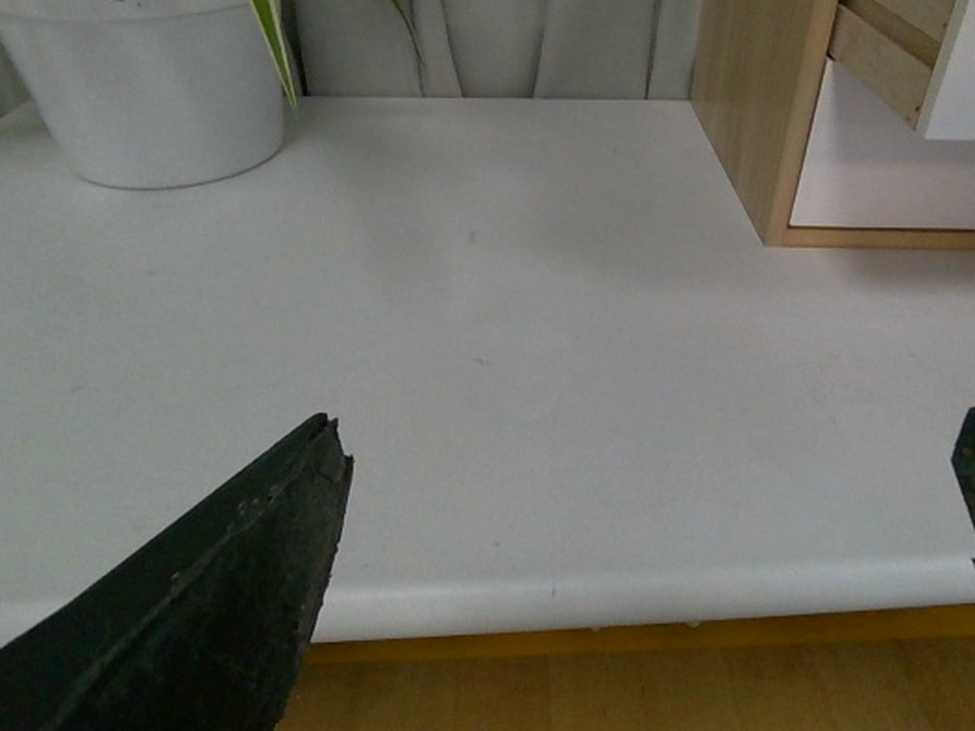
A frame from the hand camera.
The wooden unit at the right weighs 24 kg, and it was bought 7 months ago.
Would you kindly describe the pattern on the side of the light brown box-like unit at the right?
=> A fine wood grain
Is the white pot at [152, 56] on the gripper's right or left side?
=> Left.
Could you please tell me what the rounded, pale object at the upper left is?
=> It is a white plant pot.
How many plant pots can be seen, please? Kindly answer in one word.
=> One
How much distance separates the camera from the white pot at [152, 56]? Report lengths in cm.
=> Approx. 42.6 centimetres.
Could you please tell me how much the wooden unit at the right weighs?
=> 24 kg
